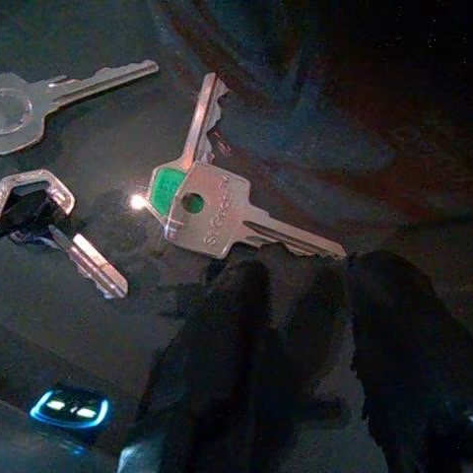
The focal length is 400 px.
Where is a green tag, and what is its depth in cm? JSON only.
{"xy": [169, 179], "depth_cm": 11.9}
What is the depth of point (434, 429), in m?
0.060
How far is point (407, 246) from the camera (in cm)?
13.0
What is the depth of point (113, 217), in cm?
12.0
